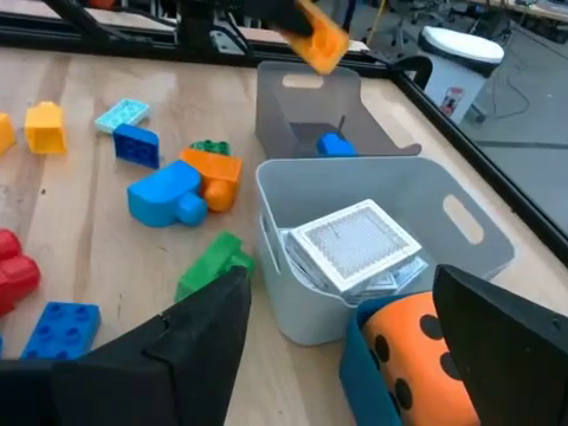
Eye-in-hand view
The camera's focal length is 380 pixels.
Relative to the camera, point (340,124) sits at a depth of 21 in.
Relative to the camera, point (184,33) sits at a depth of 23 in.
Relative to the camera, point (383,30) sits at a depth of 123 in.
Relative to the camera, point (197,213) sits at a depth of 14 in.
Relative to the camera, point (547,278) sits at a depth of 16 in.
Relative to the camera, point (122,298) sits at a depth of 12 in.
